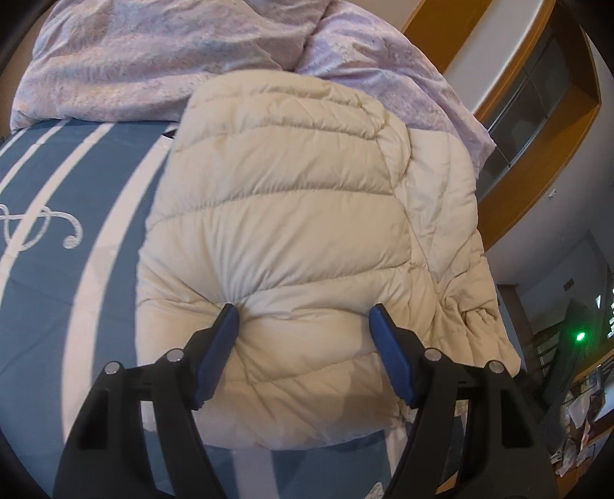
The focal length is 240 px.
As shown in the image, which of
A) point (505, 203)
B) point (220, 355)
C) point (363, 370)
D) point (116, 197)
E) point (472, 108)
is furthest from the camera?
point (505, 203)

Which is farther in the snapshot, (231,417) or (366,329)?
(366,329)

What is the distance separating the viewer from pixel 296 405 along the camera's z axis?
9.3cm

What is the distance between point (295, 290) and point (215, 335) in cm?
4.4

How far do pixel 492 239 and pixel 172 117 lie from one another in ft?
5.735

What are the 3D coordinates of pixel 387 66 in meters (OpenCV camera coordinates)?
(0.150, -0.339, 0.319)

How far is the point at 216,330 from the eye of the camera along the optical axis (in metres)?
0.088

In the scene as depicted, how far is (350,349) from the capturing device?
0.107m

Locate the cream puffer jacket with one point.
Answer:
(307, 230)

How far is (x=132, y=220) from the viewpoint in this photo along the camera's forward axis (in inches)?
7.27

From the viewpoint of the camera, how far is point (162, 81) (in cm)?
25.0

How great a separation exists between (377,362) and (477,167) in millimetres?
663

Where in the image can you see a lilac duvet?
(134, 58)

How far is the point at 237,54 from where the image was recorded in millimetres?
265

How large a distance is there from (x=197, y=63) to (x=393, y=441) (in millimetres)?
541

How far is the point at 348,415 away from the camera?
94 millimetres

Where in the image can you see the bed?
[58,288]

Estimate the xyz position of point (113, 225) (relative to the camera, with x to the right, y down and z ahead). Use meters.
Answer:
(-0.185, -0.024, 0.170)

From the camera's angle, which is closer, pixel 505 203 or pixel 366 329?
pixel 366 329

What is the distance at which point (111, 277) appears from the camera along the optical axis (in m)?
0.145
